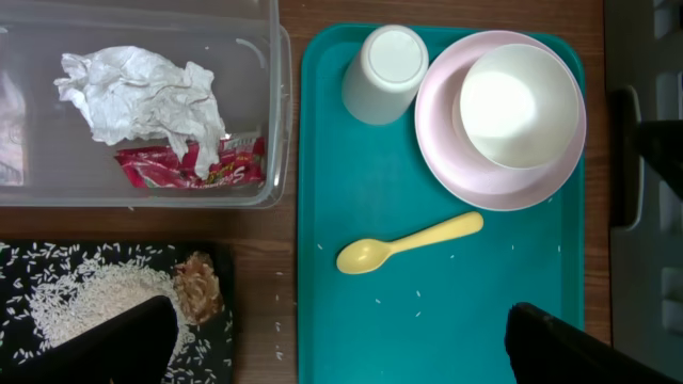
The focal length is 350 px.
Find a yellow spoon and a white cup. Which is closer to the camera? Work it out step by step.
Yellow spoon: at (366, 254), depth: about 35.0 cm
White cup: at (387, 68), depth: about 27.9 cm
Compare the depths: 27.9 < 35.0
Closer: white cup
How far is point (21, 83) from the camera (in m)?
0.333
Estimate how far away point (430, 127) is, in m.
0.364
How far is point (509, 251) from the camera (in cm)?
37.7
